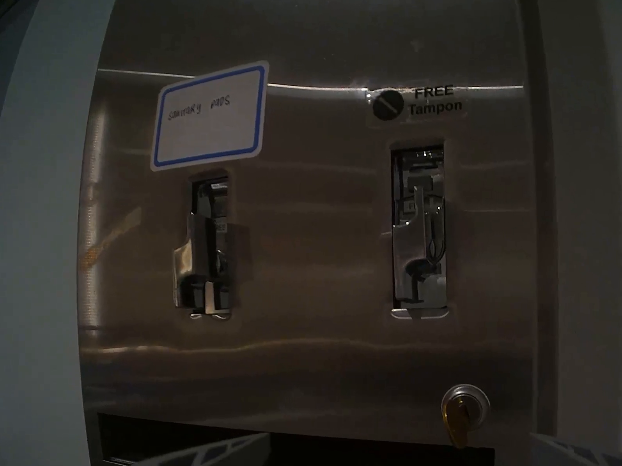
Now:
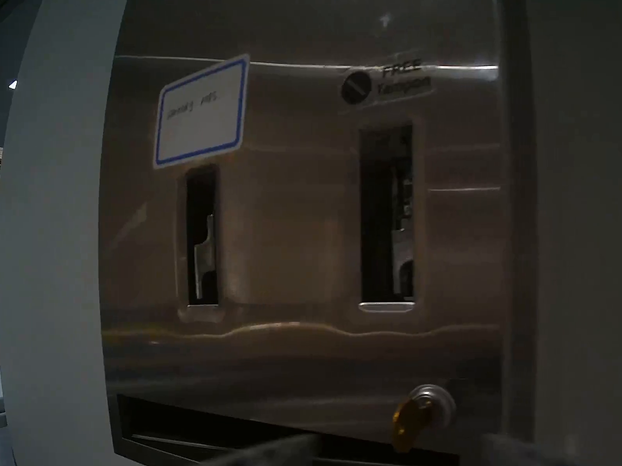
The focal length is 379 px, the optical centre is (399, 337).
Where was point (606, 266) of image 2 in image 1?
out of view
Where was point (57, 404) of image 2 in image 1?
[40, 424]
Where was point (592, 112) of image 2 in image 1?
[611, 109]
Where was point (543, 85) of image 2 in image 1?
[558, 81]
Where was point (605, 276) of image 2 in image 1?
out of view
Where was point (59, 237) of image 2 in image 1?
[46, 247]
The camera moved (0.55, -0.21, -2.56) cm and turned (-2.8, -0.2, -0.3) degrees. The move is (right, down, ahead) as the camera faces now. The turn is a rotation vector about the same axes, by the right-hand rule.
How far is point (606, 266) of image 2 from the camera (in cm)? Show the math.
Match in image 1: out of view, so can't triangulate
Depth by eye ≈ 24.4 cm
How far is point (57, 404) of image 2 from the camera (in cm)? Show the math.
Match in image 1: (40, 424)
Lens distortion: too large to triangulate
Depth by eye ≈ 36.5 cm
